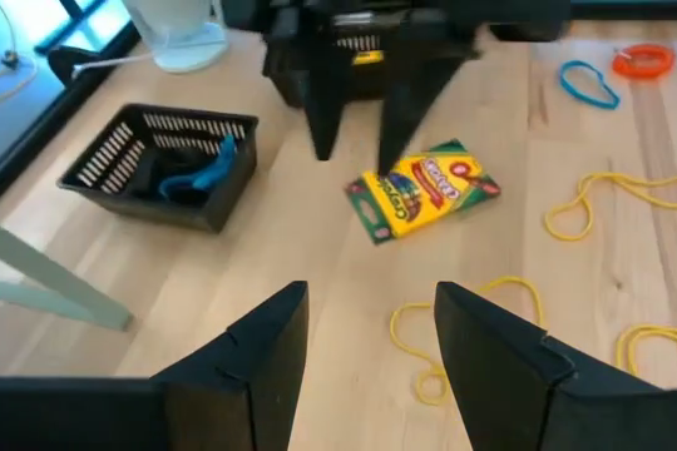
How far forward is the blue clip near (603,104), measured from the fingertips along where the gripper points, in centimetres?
About 31.3 cm, forward only.
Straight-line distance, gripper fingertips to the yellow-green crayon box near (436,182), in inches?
roughly 10.3 in
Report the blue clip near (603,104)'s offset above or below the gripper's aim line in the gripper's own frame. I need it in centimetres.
For the arm to point straight at the blue clip near (603,104), its up/down shift in the gripper's own frame is 3.6 cm up.
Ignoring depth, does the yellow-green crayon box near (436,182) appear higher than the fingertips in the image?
Yes.
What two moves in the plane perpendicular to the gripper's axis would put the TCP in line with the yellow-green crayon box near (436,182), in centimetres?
Move the gripper 7.9 cm right and 2.6 cm down.
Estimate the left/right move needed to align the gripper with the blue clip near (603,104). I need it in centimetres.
About 25.2 cm right.
